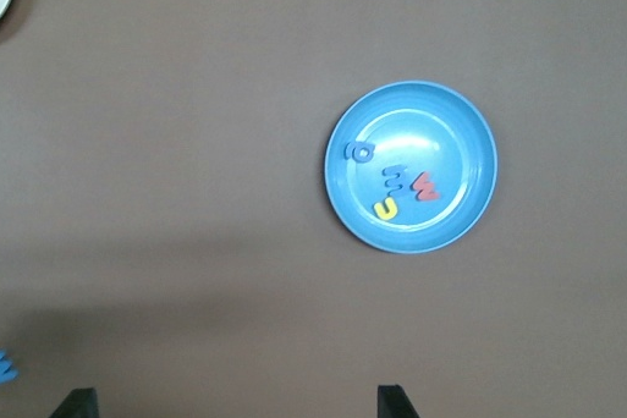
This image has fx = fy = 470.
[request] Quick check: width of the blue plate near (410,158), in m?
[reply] 0.194 m.
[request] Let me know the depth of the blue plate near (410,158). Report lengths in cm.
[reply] 55.5 cm.
